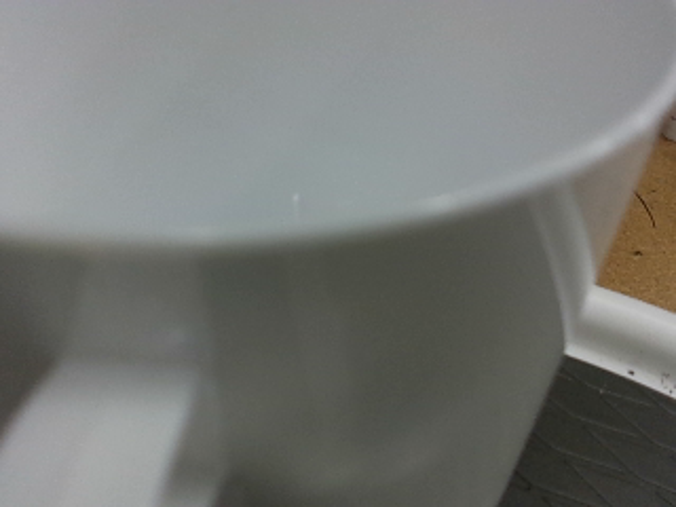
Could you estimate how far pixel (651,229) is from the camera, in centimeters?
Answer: About 55.4 centimeters.
